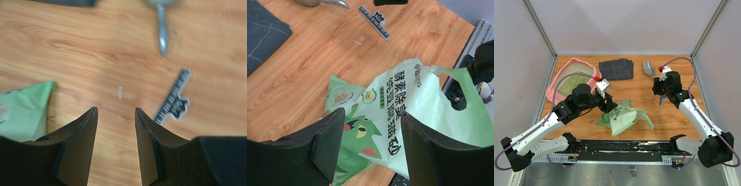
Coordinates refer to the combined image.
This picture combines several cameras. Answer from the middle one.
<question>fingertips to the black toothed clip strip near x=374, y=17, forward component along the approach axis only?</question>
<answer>Looks like 42.7cm.</answer>
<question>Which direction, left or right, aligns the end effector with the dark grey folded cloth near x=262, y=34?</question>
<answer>From what I can see, left.</answer>
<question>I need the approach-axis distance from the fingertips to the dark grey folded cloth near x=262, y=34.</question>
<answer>Approximately 28.3cm.</answer>
